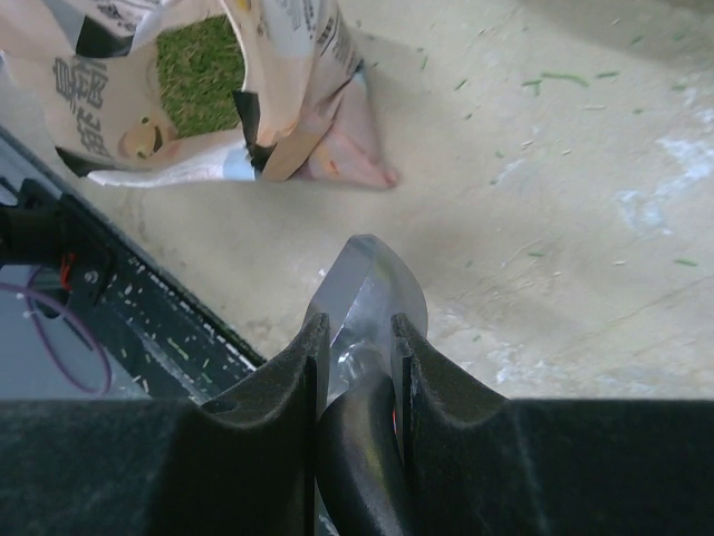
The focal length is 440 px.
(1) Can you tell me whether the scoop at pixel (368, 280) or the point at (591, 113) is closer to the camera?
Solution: The scoop at pixel (368, 280).
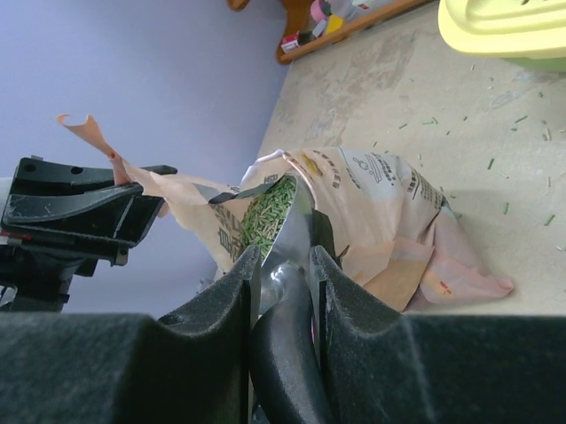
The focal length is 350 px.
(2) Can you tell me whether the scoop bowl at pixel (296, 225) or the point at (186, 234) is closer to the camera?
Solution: The scoop bowl at pixel (296, 225).
